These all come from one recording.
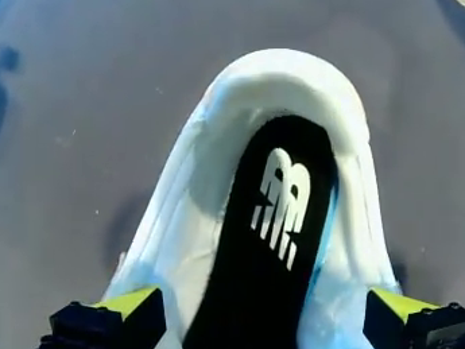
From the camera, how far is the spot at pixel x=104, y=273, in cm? 19.0
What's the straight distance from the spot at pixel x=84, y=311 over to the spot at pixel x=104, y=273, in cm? 13.5
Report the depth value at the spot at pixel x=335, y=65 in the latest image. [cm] 19.7
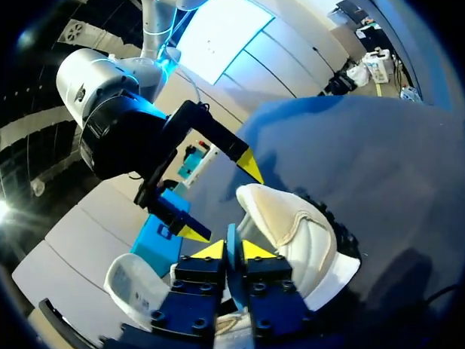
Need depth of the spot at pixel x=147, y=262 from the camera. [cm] 41.3
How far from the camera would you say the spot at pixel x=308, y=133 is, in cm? 30.2
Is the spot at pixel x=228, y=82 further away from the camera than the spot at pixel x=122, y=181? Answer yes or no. No.
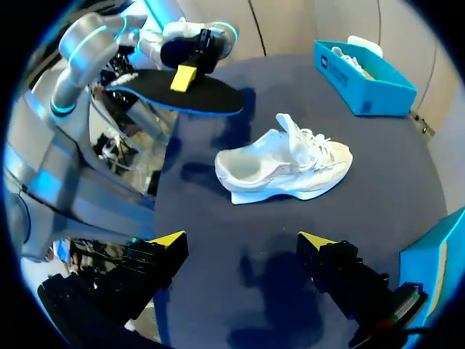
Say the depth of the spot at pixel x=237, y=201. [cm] 32.9
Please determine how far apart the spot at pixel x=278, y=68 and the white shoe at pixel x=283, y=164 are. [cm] 60.5
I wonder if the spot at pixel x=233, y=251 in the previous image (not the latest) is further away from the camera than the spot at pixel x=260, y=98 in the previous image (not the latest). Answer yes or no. No.
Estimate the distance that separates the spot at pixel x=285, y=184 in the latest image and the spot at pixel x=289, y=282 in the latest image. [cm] 19.8
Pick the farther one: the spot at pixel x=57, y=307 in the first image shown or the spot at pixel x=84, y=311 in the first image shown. spot at pixel x=57, y=307 in the first image shown
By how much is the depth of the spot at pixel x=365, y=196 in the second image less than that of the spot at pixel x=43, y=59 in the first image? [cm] 8.4
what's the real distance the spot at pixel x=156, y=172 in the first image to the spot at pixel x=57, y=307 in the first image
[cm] 15.0
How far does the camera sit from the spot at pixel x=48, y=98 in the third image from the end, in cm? 20.8
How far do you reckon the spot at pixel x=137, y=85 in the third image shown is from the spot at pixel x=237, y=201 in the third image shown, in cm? 29.0
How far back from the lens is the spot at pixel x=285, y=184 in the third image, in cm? 26.3
